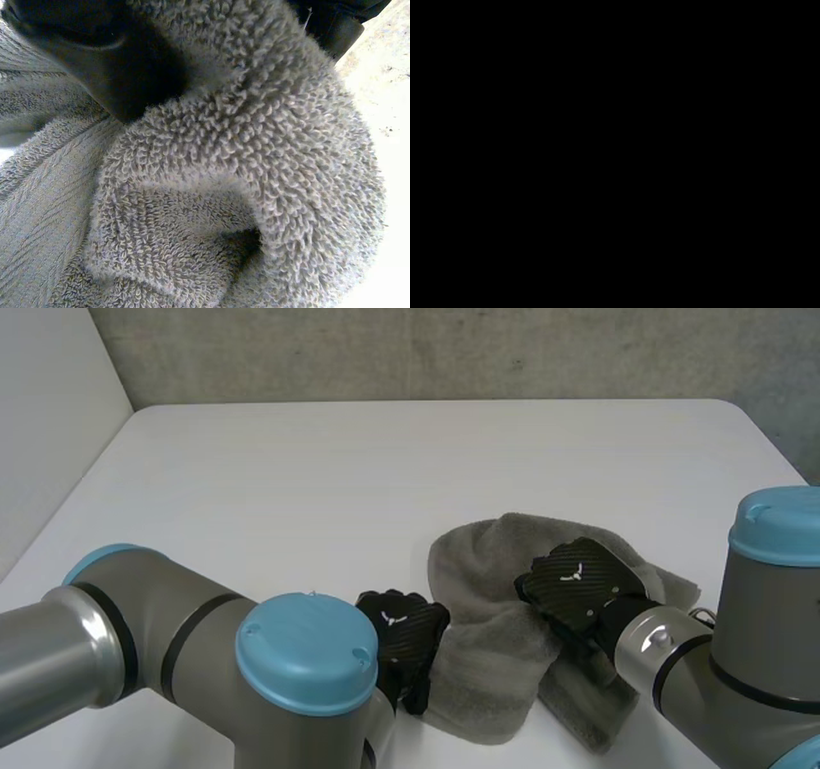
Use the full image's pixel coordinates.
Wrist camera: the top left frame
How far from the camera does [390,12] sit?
54.1 cm

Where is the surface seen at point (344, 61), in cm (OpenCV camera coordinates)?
(34.6, -22.1, 61.2)

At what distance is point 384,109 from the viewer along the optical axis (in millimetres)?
568

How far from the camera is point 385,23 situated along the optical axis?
0.548 m

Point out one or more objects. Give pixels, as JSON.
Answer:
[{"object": "towel", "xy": [256, 161]}]

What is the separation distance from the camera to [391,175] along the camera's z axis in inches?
22.62

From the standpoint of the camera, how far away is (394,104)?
0.555 m

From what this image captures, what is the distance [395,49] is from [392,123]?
0.159 metres

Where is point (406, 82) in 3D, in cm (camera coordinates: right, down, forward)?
(43.7, -14.9, 53.7)

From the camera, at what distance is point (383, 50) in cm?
55.6

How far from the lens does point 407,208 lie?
0.561 metres

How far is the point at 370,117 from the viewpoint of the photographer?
1.932 ft
